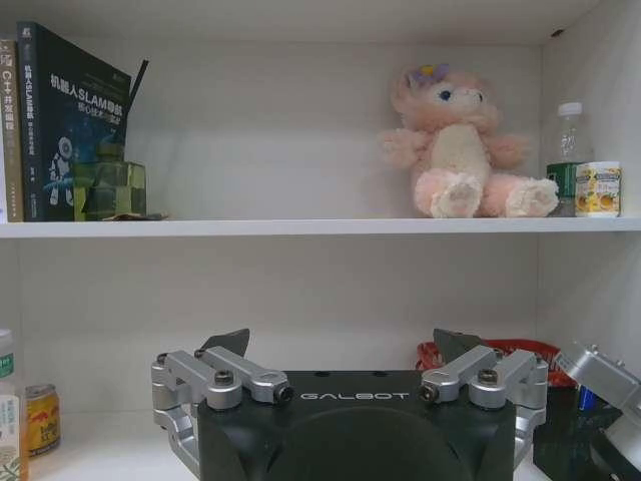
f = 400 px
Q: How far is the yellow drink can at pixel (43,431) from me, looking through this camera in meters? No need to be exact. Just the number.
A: 0.58
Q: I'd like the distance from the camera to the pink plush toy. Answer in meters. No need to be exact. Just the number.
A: 0.61
